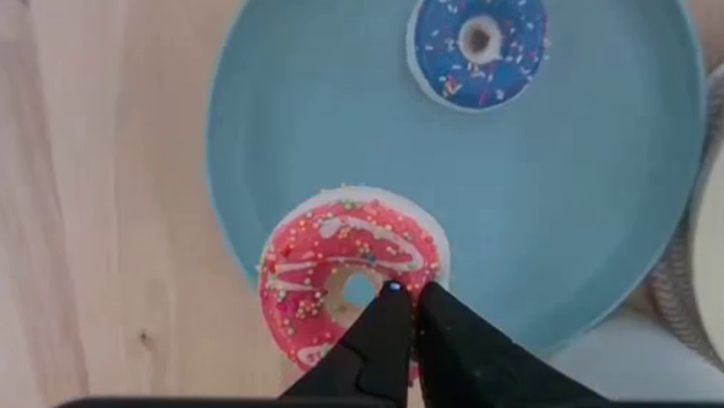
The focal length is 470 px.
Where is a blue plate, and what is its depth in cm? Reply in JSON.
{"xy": [597, 208], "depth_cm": 19.1}
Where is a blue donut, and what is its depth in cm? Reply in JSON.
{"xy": [479, 38], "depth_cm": 15.7}
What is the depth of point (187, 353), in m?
0.214
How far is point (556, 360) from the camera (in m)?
0.201
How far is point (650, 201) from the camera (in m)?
0.185
